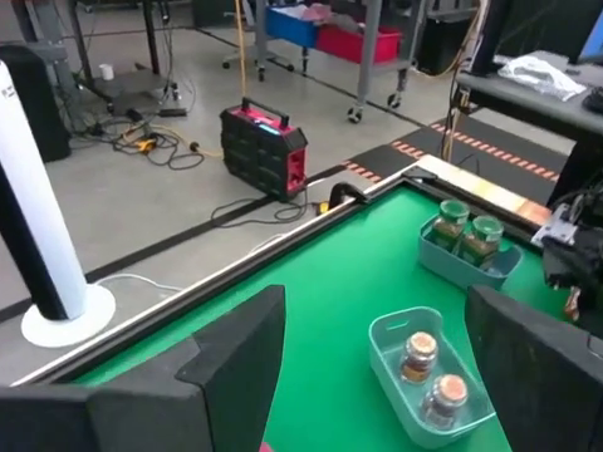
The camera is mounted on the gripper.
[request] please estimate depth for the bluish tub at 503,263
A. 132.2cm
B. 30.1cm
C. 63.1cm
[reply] C
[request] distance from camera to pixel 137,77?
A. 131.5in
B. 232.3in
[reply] A
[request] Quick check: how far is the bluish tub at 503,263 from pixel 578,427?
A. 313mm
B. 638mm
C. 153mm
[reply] B
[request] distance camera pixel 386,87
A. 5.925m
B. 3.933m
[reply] B
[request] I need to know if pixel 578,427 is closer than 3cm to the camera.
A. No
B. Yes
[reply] A
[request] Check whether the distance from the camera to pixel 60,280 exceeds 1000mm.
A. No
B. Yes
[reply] B
